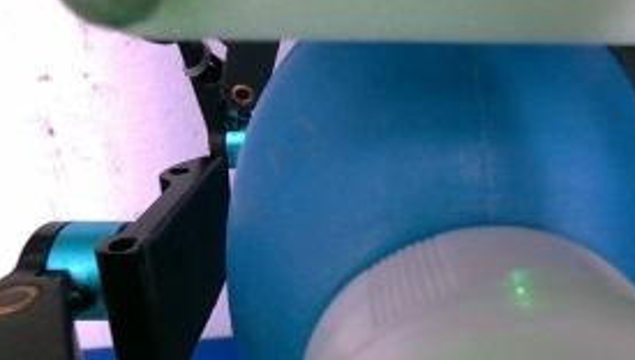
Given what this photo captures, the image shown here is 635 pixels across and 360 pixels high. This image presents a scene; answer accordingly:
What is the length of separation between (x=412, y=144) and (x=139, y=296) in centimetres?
5.4

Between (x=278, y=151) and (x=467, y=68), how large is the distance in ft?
0.105

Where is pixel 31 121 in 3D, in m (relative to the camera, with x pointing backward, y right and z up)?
(-0.308, -0.167, 0.035)

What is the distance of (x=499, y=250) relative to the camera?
0.213ft

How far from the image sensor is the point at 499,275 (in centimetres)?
6.0

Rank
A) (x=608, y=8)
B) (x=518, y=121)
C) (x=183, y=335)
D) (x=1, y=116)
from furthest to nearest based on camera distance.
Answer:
(x=1, y=116), (x=183, y=335), (x=518, y=121), (x=608, y=8)

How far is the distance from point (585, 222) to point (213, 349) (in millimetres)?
309

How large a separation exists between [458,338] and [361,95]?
3.9 centimetres

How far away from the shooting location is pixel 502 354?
0.050m

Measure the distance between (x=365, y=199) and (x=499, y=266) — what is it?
0.021 meters

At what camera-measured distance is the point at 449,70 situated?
74 mm

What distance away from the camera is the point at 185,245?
0.343 ft

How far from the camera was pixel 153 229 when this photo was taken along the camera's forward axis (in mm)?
96

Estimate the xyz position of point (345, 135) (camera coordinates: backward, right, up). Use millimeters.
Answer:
(-76, 4, 7)

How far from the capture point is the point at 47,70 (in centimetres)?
29.8

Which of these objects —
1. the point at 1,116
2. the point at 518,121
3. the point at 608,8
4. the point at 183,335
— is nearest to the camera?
the point at 608,8

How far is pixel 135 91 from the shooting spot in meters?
0.301

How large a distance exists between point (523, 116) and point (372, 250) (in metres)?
0.030

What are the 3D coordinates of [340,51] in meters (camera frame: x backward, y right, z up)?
(-0.079, 0.004, 0.020)

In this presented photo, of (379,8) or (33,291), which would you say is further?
(33,291)

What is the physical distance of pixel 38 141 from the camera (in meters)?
0.311

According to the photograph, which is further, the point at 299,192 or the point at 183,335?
the point at 183,335

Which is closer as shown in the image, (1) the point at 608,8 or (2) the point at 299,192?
(1) the point at 608,8
